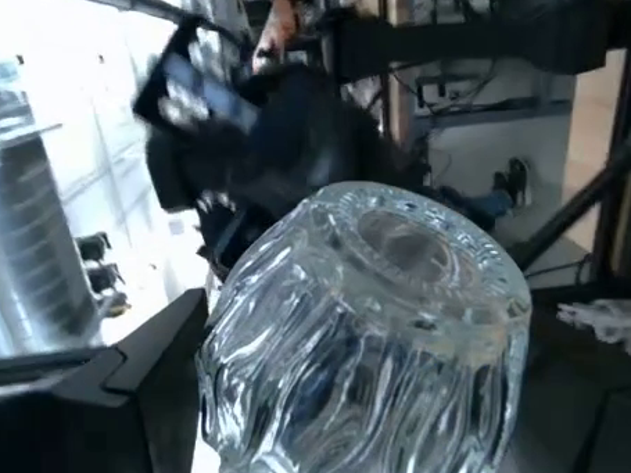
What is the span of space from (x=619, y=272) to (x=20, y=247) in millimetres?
2525

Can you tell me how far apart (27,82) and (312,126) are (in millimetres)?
2830

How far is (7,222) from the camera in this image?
7.220 feet

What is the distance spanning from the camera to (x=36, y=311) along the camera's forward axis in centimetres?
232.5

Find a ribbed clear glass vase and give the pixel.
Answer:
(362,348)

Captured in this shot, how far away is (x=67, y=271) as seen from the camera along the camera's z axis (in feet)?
8.332

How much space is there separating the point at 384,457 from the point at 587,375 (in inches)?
1.36

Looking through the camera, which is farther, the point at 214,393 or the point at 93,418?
the point at 214,393

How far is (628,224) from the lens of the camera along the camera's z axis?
2.074 ft

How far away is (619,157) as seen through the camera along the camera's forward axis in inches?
22.56

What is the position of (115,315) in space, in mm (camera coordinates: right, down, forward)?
(-1540, 609, 3442)

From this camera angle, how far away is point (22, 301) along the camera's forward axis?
2264 mm

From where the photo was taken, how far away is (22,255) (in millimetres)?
2271

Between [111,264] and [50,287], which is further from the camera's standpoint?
[111,264]

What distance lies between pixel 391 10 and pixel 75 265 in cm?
221.1

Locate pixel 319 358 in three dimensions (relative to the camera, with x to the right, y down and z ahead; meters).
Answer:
(0.001, 0.020, 0.076)

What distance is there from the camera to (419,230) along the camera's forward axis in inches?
3.84

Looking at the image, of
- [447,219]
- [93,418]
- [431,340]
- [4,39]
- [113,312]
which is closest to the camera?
[93,418]
